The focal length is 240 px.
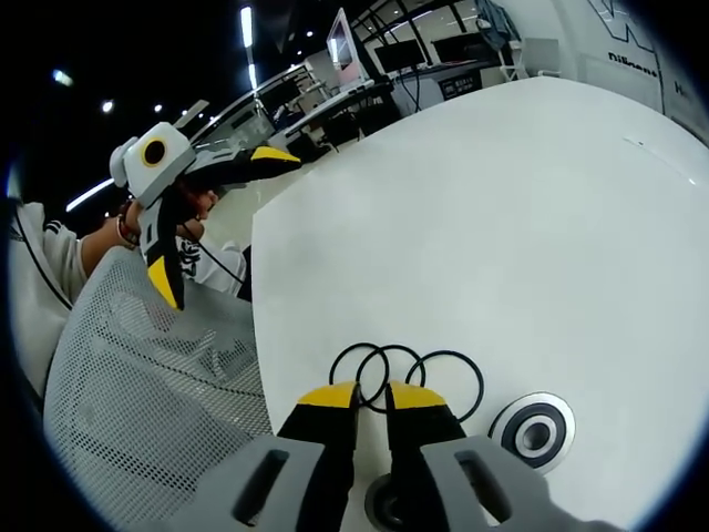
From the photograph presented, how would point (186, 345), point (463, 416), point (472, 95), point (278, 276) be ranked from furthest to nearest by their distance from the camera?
point (472, 95) > point (278, 276) > point (186, 345) > point (463, 416)

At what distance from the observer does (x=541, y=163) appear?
0.183 m

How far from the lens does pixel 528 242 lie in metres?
0.141

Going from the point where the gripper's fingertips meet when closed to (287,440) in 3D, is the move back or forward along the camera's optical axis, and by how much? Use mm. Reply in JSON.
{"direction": "back", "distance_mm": 67}

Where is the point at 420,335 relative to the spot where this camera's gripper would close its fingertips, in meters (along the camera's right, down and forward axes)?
(0.030, -0.023, 0.014)

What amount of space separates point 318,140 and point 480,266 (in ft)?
12.748

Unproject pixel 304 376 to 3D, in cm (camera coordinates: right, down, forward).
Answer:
(-4.4, 7.5, 15.6)

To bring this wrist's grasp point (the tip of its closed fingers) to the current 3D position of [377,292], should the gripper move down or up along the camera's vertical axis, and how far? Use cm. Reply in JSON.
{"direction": "up", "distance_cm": 4.7}

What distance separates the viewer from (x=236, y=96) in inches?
137.14

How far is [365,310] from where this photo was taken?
17.1 centimetres

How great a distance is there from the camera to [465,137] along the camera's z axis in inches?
11.16

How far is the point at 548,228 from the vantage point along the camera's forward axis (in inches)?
5.43

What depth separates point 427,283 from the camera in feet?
0.531

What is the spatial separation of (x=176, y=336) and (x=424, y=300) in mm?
213

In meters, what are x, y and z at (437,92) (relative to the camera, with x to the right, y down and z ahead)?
(0.587, -1.470, 1.435)

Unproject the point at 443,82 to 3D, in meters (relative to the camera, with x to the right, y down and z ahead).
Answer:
(0.640, -1.550, 1.367)

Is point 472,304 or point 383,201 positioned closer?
point 472,304

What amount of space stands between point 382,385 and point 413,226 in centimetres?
13.7

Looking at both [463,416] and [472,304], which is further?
[472,304]

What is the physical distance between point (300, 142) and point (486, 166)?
367.9 centimetres

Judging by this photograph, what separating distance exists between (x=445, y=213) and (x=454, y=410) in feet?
0.528

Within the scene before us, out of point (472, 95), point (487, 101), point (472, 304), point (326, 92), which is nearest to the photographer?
point (472, 304)

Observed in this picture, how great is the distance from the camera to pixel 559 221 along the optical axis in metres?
0.135

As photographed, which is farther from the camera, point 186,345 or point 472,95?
point 472,95

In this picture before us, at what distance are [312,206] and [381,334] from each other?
0.245 metres

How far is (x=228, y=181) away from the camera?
0.188 meters

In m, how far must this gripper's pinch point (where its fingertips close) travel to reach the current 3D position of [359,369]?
0.018
